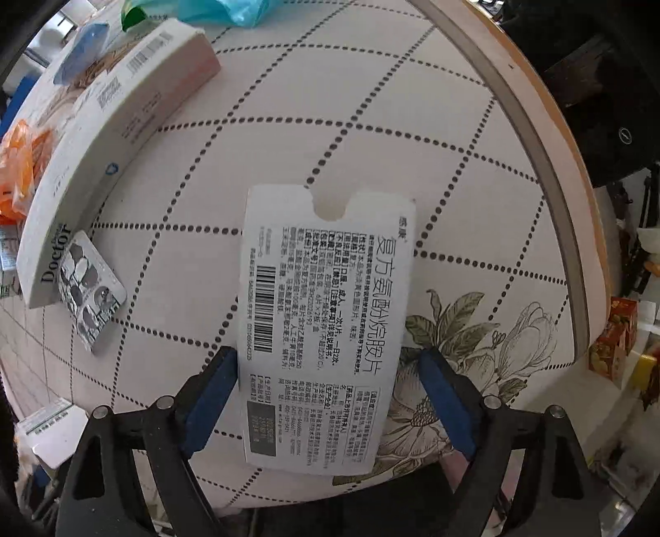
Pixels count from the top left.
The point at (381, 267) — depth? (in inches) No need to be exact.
I'd say 3in.
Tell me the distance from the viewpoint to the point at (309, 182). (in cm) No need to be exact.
Approximately 10cm.
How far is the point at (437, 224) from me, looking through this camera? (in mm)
100mm, roughly.
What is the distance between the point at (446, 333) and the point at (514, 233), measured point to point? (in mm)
Somewhere around 62mm.
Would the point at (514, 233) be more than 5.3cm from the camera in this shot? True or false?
True
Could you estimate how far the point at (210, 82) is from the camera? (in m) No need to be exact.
Looks like 0.09m.
